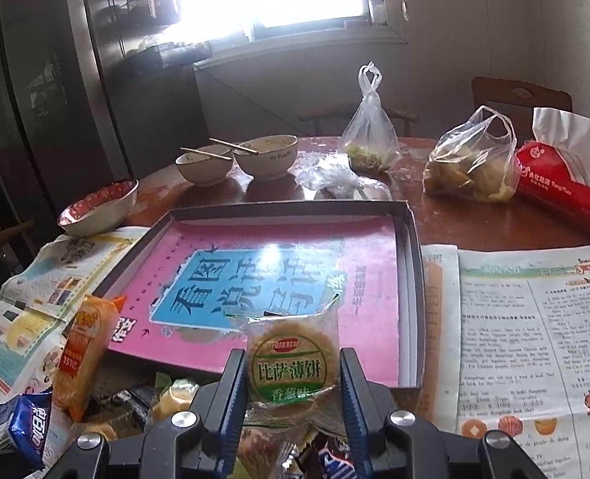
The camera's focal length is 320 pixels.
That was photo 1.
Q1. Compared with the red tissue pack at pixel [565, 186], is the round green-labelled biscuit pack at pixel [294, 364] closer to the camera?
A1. Yes

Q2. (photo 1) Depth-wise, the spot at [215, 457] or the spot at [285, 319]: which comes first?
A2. The spot at [215, 457]

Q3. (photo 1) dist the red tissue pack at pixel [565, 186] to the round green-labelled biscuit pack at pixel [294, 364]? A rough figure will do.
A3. Around 17 inches

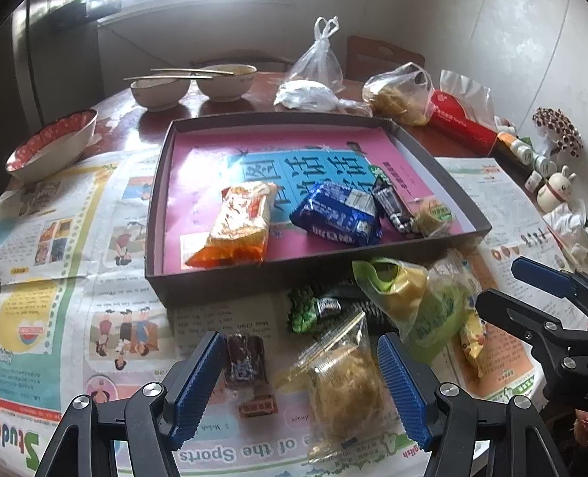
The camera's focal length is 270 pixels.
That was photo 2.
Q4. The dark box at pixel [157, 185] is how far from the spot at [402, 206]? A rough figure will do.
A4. Around 8 inches

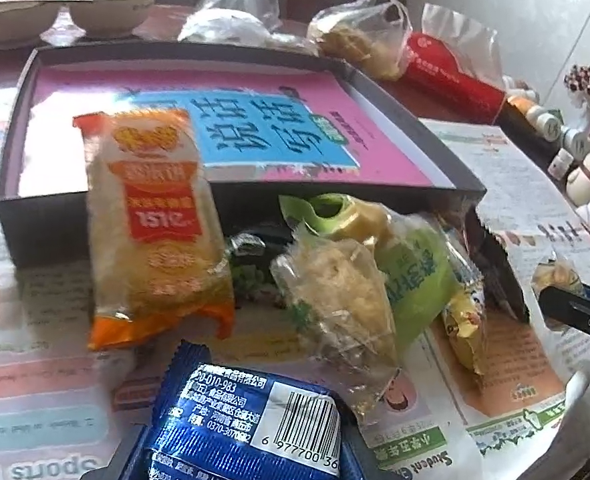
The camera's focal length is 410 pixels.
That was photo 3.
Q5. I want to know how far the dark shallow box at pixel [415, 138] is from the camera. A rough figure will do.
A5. Around 13 inches

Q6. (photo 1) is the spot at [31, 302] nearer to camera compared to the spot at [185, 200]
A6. Yes

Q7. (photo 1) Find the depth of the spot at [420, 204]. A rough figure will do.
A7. Around 16 inches

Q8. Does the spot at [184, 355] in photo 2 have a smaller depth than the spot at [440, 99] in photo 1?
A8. Yes

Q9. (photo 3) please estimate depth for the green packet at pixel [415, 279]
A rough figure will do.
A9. Around 7 inches

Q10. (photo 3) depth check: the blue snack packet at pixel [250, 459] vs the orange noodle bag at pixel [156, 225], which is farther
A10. The orange noodle bag

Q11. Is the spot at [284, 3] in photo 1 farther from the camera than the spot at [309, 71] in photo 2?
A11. Yes

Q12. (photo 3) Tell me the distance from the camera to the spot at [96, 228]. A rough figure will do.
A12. Around 5 inches

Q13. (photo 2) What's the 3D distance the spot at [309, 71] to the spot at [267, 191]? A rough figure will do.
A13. Around 16 inches

